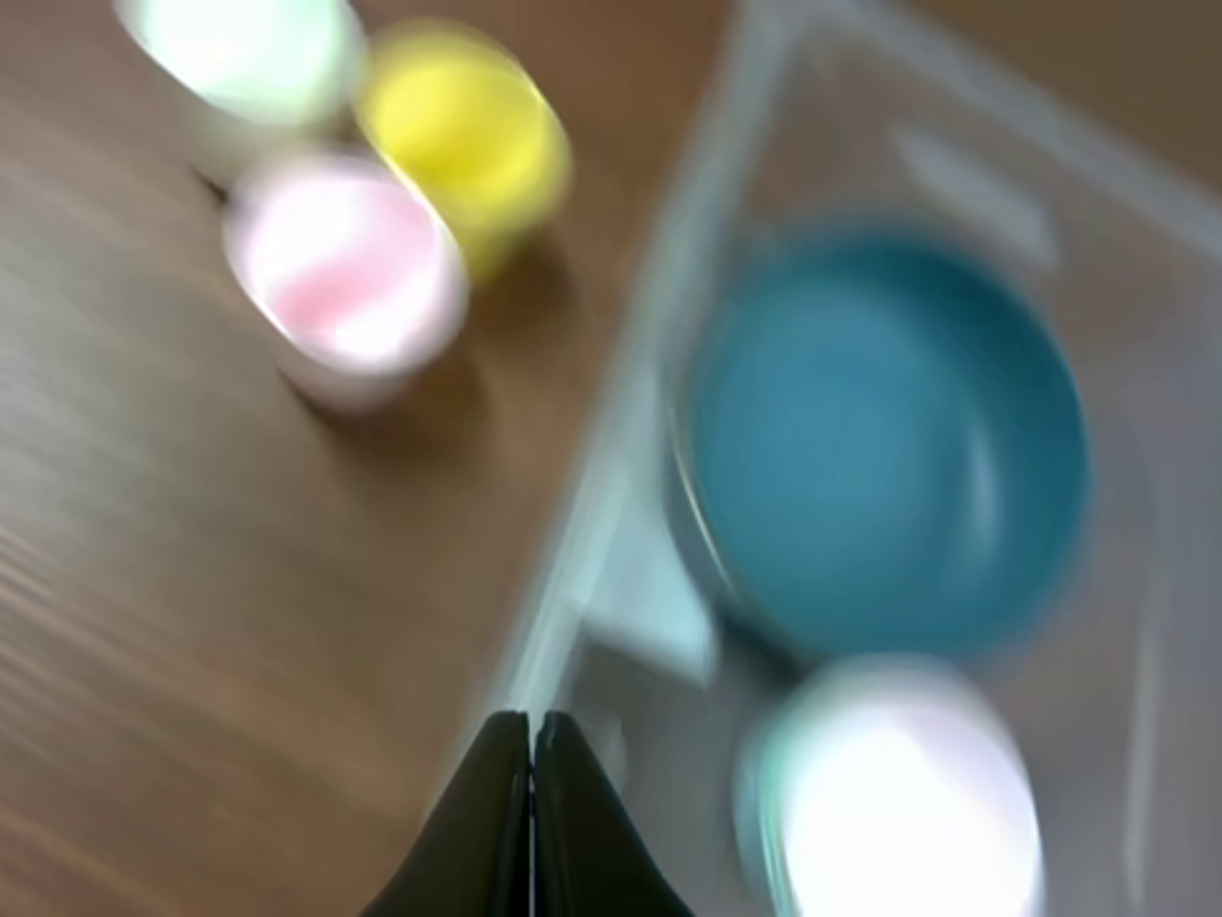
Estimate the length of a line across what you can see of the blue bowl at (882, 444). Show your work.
Real size ≈ 18.9 cm
Edges: (882, 227), (882, 650)
Size in the image = 650 - 227 = 423 px
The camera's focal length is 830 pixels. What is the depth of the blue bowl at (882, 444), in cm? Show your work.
Distance from the camera = focal length * real size / size in the image = 830 * 18.9 / 423 = 37.1 cm
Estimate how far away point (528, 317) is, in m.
0.406
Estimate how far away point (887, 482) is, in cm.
40.6
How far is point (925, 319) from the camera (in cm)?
39.8
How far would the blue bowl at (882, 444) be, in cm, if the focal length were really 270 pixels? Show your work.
Distance from the camera = focal length * real size / size in the image = 270 * 18.9 / 423 = 12.1 cm
